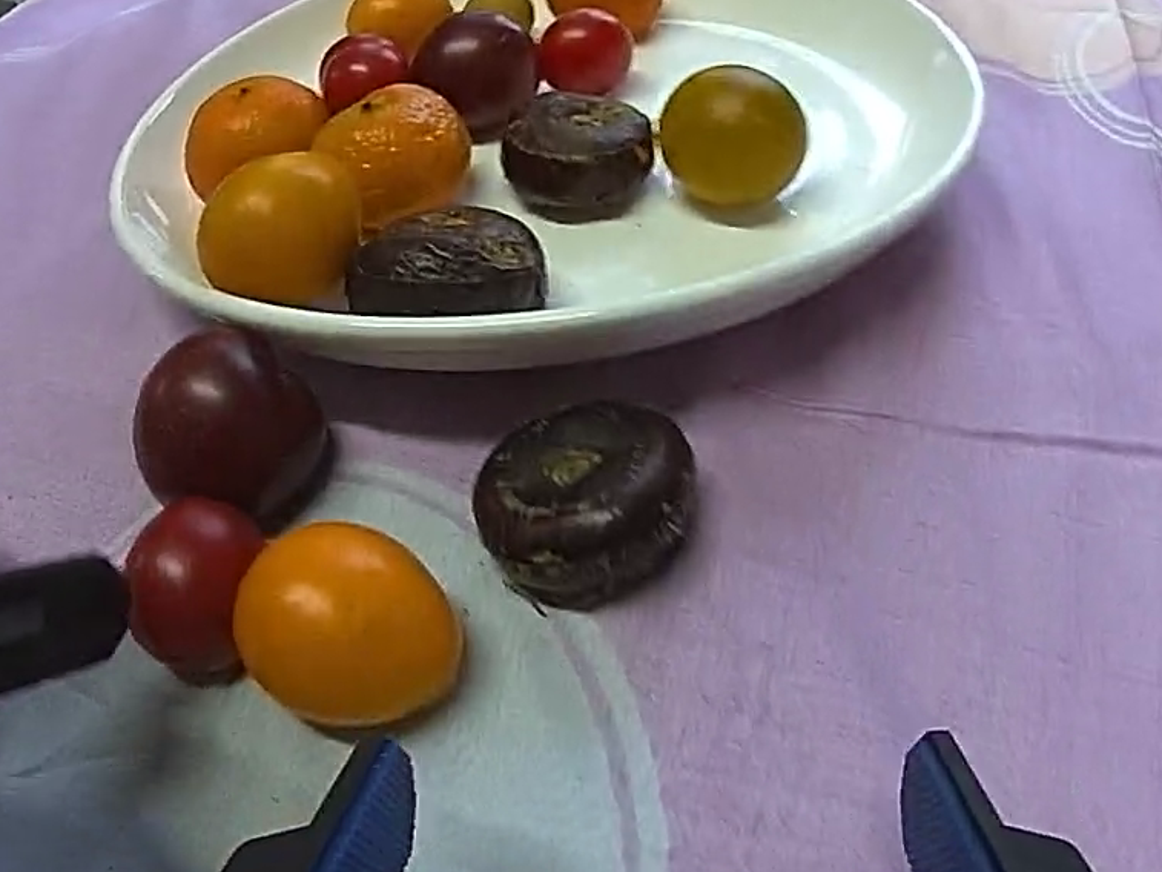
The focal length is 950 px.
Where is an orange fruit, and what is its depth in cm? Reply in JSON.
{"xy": [344, 624], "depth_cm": 14.6}
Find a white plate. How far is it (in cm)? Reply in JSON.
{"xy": [881, 75], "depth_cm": 27.3}
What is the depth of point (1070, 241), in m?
0.242
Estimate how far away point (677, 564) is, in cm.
18.1
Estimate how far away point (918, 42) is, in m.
0.265
